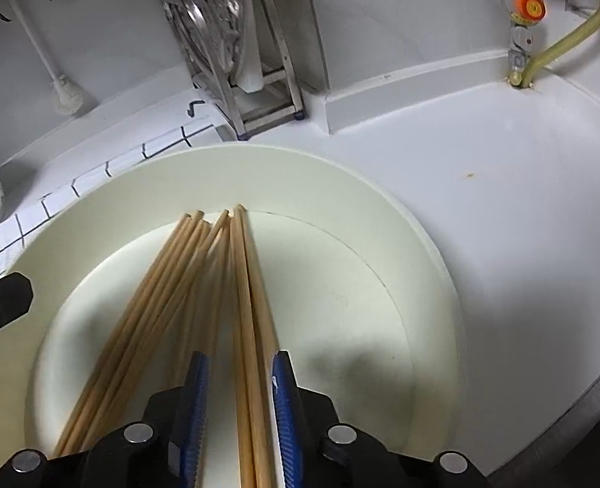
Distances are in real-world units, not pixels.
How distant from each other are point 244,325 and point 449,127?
301 mm

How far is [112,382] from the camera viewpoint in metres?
0.193

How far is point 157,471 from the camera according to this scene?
0.064 metres

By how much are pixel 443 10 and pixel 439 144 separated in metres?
0.170

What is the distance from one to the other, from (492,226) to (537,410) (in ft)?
0.474

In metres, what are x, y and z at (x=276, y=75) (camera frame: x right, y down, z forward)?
(-0.018, -0.173, 0.347)

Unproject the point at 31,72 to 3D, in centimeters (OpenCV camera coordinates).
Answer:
(-37.9, -27.2, 38.7)

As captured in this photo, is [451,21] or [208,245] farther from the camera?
[451,21]

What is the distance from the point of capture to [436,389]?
5.58 inches

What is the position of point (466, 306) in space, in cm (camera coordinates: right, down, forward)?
(11.4, 3.8, 22.6)

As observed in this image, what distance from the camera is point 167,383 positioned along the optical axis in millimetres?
194

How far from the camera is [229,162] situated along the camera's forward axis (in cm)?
24.7

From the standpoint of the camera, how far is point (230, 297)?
22.7 cm

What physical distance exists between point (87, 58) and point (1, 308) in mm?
481

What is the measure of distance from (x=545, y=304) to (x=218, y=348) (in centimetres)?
22.7

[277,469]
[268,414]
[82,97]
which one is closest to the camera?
[277,469]

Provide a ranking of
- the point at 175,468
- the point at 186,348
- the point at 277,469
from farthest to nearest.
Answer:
the point at 186,348, the point at 277,469, the point at 175,468

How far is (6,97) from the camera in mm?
387

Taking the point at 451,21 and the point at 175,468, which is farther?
the point at 451,21

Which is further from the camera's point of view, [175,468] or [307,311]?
[307,311]

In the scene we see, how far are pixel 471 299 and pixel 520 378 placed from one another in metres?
0.064

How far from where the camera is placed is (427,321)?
0.166m

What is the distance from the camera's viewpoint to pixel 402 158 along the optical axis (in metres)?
0.330
